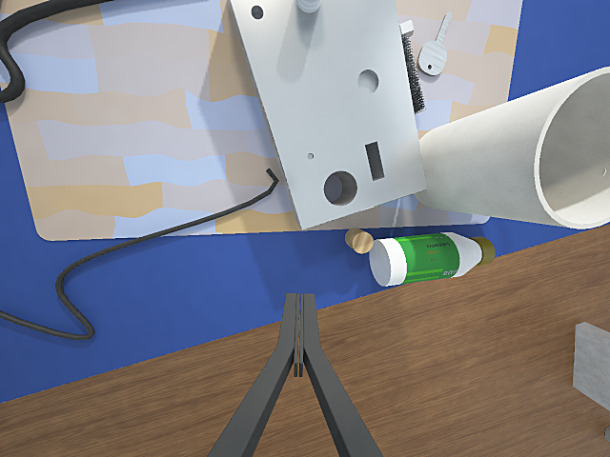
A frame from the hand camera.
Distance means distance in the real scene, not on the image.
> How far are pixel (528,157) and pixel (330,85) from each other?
~0.13 metres
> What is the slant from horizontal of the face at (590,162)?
~90 degrees
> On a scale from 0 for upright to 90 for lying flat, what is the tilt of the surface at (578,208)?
~0 degrees
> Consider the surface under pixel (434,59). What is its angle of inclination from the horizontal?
~0 degrees
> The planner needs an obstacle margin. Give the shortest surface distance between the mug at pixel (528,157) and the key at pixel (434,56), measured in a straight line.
~0.05 metres
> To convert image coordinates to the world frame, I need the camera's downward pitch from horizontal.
~77 degrees
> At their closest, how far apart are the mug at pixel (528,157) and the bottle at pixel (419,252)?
~0.02 metres
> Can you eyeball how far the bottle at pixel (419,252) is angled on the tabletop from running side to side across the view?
~4 degrees
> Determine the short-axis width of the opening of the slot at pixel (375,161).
~0.01 metres
